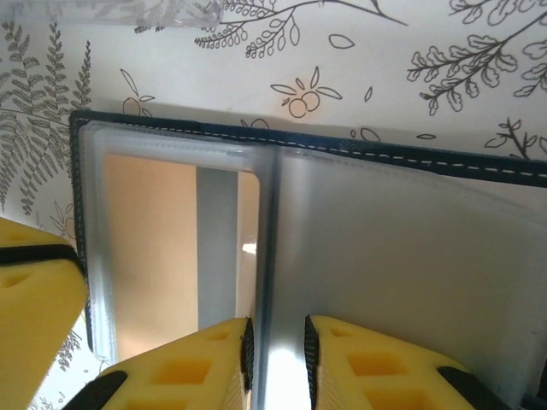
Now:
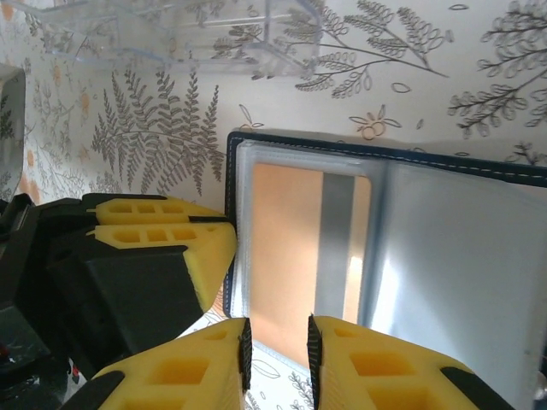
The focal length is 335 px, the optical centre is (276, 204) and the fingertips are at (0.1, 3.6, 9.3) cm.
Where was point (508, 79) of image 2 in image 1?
[492, 26]
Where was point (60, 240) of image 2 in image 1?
out of view
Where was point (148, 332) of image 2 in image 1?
out of view
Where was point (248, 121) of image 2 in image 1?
[134, 94]
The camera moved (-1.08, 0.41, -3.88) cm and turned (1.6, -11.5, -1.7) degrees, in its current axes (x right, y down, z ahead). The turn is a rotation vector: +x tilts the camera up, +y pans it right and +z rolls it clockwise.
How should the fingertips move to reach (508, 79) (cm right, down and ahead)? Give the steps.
Same point in image 1: (492, 26)
Lens distortion: small
Corrected for the turn = (492, 26) rotated by (-1.6, 11.5, 1.7) degrees = (605, 17)
Disparity in x = 605 - 508 = 97 px
Pixels from centre = 605 - 276 = 329 px
Depth = (focal length * move right - pixels from centre * move ahead) / disparity = (335 * (-1.08) - 329 * (-3.88)) / 97 = (-361.8 - (-1276.52)) / 97 = 914.72 / 97 = 9.4 cm
Right of the camera: about 6.7 cm
Down from the camera: about -3.6 cm
Offset = (right, down, depth) - fingertips = (6.7, -3.6, 9.4) - (0.1, 3.6, 9.3) = (6.6, -7.2, 0.1) cm
Between the fingers? no
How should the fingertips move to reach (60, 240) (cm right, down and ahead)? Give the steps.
Same point in image 1: out of view, so can't triangulate
Depth by eye: about 13.1 cm
Right of the camera: about -8.6 cm
Down from the camera: about 1.4 cm
Offset = (right, down, depth) - fingertips = (-8.6, 1.4, 13.1) - (0.1, 3.6, 9.3) = (-8.7, -2.2, 3.8) cm
Between the fingers? no
